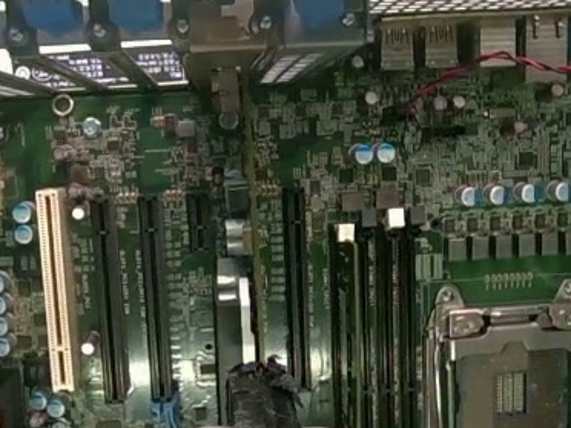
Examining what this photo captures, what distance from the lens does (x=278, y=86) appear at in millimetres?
257

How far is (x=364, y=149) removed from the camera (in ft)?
0.849

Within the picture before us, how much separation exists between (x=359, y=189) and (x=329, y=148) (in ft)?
0.074

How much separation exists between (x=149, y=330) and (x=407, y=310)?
0.114 metres

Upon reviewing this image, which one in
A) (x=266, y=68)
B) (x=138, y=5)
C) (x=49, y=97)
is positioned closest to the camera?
(x=138, y=5)

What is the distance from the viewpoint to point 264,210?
261mm

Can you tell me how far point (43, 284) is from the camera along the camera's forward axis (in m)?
0.255

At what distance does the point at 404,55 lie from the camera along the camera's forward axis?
0.809ft

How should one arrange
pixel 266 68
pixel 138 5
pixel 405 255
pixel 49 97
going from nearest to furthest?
pixel 138 5
pixel 266 68
pixel 49 97
pixel 405 255

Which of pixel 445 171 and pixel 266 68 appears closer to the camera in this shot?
pixel 266 68

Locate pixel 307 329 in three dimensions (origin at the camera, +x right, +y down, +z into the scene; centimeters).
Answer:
(0.9, 5.0, 26.8)

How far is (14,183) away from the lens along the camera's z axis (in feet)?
0.814

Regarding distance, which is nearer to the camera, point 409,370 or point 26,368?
point 26,368

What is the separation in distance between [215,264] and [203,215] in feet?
0.073

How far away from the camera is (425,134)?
0.873 feet

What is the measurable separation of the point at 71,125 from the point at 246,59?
11.3 centimetres

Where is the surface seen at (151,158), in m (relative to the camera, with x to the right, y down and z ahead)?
(-0.057, -0.024, 0.254)

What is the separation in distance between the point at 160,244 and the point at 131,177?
3.2 centimetres

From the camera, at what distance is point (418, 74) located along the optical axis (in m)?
0.261

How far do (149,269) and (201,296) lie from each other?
0.085ft

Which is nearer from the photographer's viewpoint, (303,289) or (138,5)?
(138,5)

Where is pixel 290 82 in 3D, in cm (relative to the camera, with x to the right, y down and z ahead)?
(0.2, -5.4, 24.6)

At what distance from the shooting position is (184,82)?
25.0 centimetres
